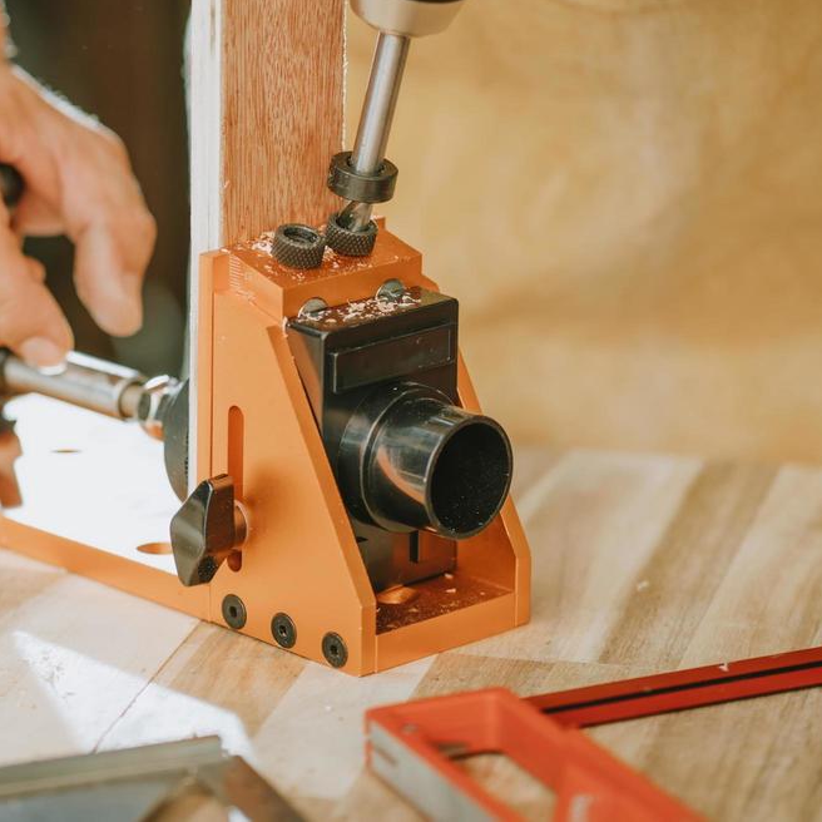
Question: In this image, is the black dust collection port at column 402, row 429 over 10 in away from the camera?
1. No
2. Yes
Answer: 2.

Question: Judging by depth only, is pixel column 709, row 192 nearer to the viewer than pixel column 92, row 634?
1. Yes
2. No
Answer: 2.

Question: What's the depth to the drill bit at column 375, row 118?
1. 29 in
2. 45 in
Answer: 1.

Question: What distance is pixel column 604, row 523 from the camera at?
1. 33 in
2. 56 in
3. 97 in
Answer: 1.

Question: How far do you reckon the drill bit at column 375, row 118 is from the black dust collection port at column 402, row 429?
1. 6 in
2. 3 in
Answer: 2.

